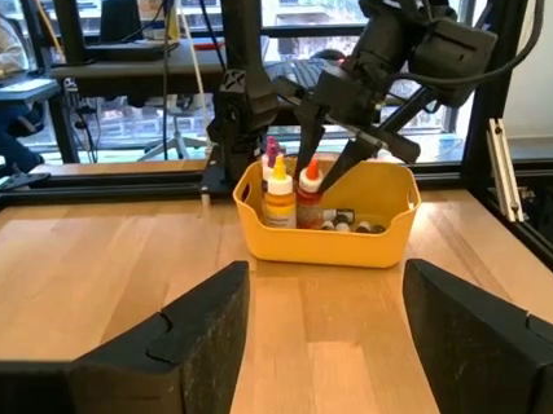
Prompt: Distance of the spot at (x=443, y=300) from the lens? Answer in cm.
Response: Maybe 8.3 cm.

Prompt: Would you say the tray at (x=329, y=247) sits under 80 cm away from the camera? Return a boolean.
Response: True

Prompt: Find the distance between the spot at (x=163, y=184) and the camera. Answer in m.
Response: It's about 0.663 m away.

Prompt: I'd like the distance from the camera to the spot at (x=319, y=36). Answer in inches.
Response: It's 120.4 in away.

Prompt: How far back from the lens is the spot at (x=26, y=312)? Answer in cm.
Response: That's 42.1 cm.

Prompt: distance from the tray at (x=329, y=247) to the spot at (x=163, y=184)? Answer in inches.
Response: 12.6 in or so.

